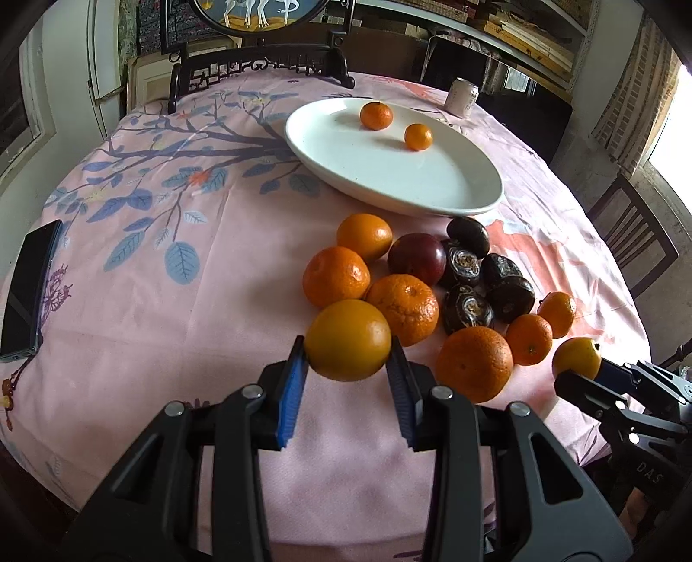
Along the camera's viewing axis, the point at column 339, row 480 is 10 centimeters out.
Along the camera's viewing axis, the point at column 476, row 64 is 176 centimeters out.
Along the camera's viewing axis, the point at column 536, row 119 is 111 centimeters out.
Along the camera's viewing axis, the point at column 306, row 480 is 10 centimeters out.
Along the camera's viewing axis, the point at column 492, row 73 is 178 centimeters out.
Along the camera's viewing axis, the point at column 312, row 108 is 29 centimeters out.
